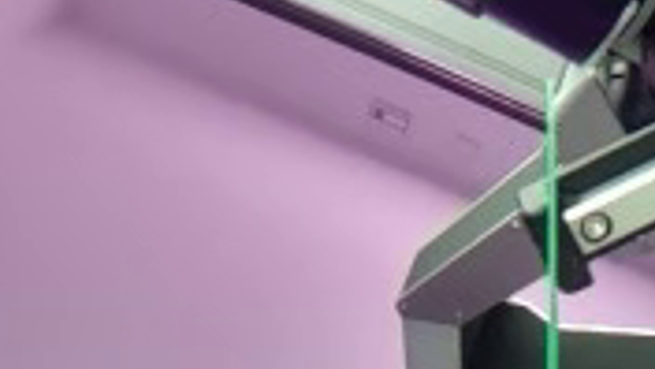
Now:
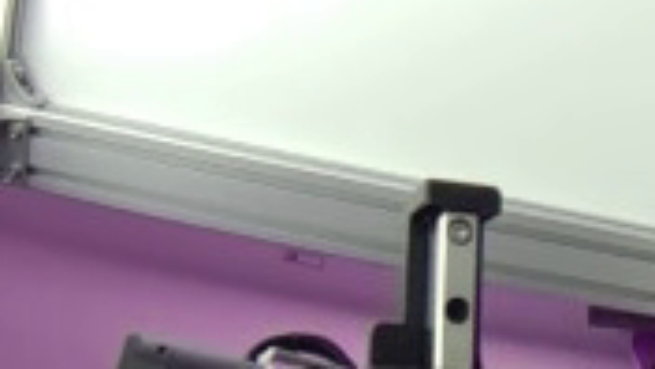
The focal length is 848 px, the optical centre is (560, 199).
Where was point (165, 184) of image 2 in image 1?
out of view
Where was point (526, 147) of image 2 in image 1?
out of view
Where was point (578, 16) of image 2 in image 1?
out of view
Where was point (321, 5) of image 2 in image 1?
out of view
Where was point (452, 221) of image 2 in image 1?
moved
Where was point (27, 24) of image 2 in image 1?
out of view
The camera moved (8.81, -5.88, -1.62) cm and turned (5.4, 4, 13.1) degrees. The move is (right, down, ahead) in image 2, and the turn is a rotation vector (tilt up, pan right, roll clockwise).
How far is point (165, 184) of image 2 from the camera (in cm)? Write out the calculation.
In image 1: out of view, so can't triangulate
Depth by eye ≈ 73.0 cm
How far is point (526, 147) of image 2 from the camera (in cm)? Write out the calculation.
In image 1: out of view, so can't triangulate
Depth by eye ≈ 80.0 cm
